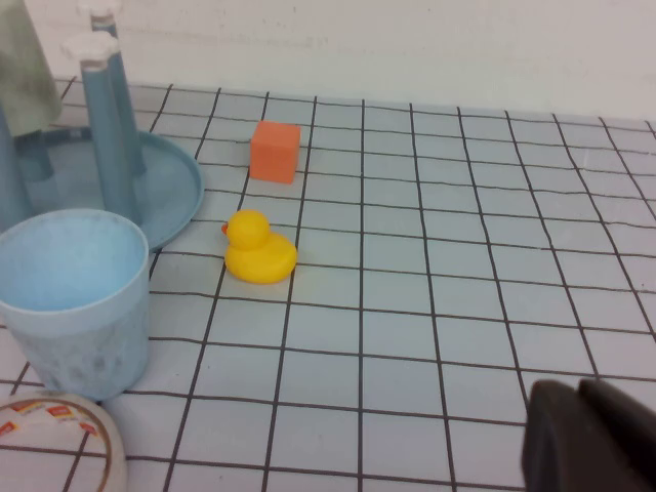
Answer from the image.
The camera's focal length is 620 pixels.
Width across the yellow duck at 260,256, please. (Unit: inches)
Close to 1.9 in.

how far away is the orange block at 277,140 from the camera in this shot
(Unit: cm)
The orange block at 277,140 sits about 45.4 cm away.

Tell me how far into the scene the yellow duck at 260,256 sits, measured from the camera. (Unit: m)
Approximately 0.385 m.

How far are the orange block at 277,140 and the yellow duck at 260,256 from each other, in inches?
Roughly 4.3 in in a straight line.

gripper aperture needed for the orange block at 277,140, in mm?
Around 34 mm across.

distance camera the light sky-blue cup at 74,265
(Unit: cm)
It's about 33.9 cm away.

